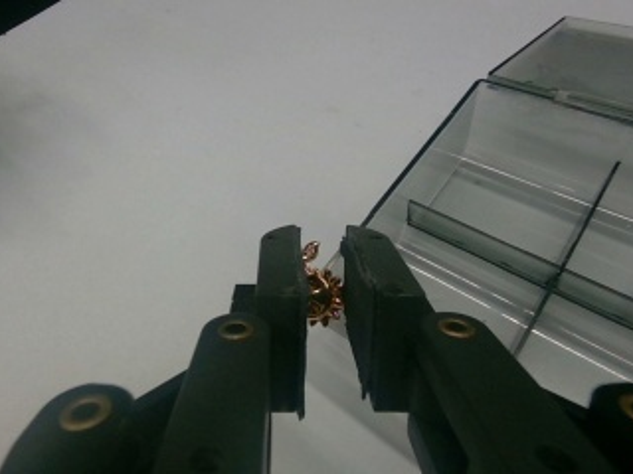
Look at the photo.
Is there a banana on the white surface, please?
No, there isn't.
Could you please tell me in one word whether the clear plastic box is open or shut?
Open
Out of the spot at (574, 119) and the spot at (493, 147), which is closer in? Tell me briefly.
The spot at (574, 119) is closer.
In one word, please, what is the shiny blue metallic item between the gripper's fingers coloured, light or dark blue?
Copper
